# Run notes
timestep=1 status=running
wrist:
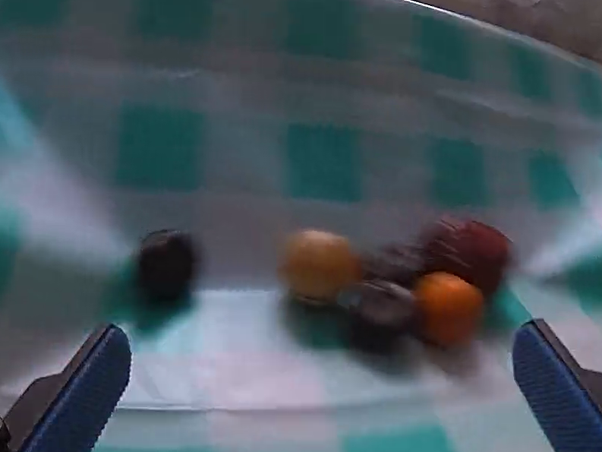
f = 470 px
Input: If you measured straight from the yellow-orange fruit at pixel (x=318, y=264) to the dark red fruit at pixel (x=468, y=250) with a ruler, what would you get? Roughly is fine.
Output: 99 millimetres.
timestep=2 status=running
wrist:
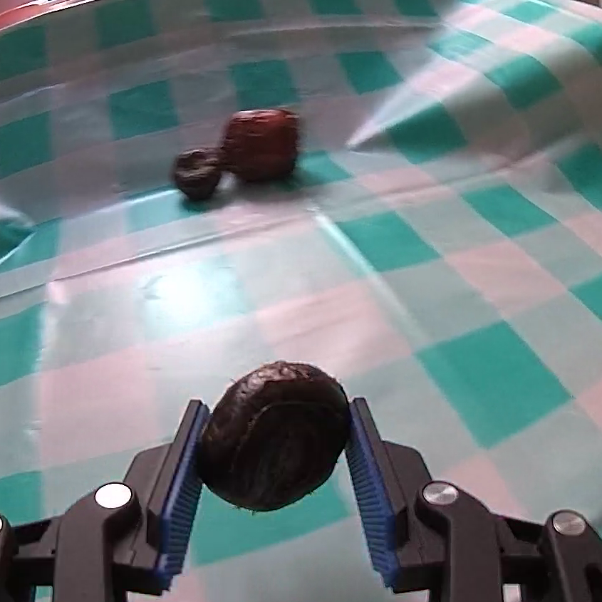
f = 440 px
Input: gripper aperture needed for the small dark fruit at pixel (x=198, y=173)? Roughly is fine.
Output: 39 millimetres.
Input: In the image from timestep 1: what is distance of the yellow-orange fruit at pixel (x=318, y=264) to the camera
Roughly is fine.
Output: 257 millimetres.
